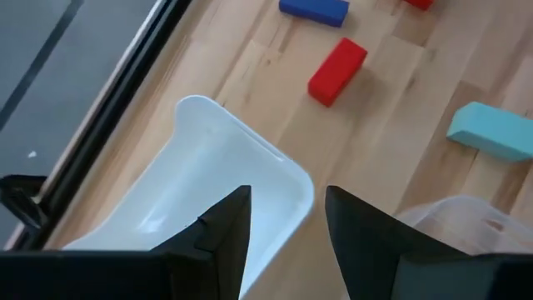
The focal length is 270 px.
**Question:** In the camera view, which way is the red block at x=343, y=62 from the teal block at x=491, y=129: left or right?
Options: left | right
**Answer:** left

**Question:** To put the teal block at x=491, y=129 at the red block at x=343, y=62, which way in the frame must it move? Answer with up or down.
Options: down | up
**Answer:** up

